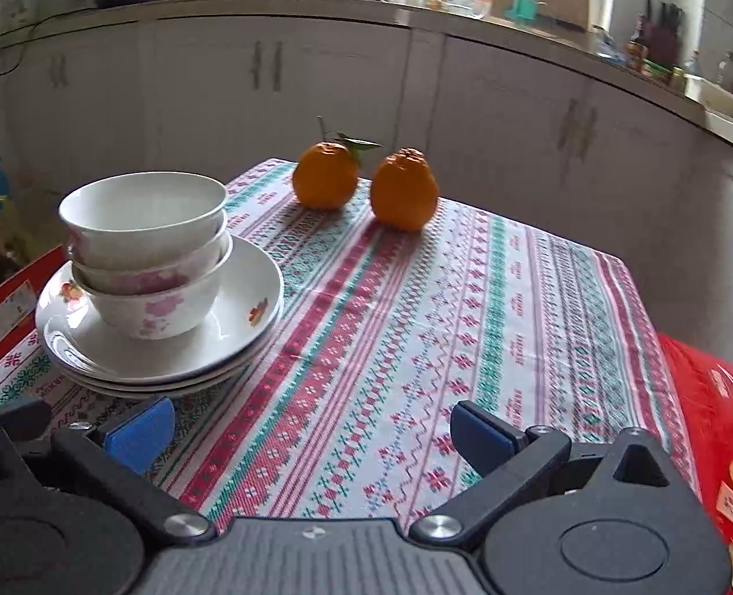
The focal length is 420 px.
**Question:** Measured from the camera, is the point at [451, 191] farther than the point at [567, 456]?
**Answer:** yep

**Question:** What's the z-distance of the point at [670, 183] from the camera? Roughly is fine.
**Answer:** 945 mm

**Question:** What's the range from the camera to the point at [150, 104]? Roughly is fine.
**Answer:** 1136 mm

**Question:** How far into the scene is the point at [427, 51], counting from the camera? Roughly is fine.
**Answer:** 929 mm

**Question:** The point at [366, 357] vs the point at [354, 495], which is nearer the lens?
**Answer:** the point at [354, 495]

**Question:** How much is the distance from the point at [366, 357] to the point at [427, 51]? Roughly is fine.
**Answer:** 904 mm

